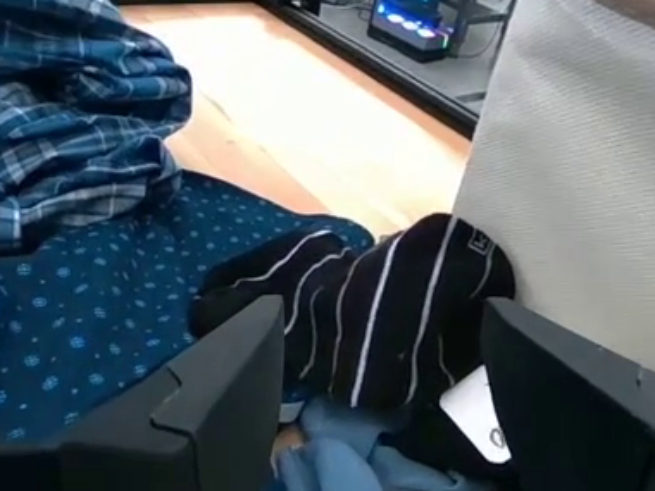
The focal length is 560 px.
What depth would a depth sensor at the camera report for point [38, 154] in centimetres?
Roughly 27.1 centimeters.

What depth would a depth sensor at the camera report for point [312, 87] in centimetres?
Roughly 55.5 centimeters.

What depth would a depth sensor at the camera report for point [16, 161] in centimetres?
Roughly 26.8 centimeters.

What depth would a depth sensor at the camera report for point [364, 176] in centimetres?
Roughly 43.6 centimeters.

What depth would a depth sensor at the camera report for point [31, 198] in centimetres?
Roughly 26.6 centimeters.

